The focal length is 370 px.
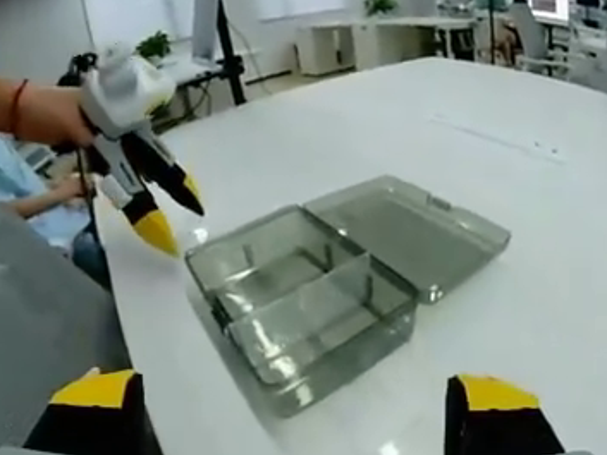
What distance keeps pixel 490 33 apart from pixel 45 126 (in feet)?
13.149

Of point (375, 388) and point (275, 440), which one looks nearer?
point (275, 440)

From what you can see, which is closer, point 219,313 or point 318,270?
point 219,313

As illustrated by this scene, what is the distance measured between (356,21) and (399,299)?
14.018ft

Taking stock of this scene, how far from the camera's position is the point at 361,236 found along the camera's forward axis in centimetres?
31.5

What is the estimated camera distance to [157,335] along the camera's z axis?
0.283 meters

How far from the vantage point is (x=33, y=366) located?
18.4 cm

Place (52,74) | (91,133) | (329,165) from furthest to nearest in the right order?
(52,74) → (329,165) → (91,133)

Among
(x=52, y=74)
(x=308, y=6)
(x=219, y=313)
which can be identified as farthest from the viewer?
(x=308, y=6)

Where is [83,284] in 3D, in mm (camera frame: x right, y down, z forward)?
(-216, 57, 310)

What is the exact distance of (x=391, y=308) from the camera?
0.836 feet

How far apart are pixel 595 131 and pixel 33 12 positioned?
5.655 m

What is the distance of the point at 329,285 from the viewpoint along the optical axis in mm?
250

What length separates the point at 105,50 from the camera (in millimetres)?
252

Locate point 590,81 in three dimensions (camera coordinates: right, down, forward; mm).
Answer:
(1816, -901, 1620)

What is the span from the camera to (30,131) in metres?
0.273

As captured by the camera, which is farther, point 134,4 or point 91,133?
point 134,4

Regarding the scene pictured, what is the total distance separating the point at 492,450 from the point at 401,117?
25.16 inches

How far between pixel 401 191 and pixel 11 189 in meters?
1.170

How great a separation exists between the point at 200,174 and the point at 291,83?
438.4 cm

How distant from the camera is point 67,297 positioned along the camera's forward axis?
0.896 ft

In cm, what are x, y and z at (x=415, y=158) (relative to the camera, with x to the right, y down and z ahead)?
(15.7, -9.6, 48.8)

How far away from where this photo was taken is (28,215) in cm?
84.8
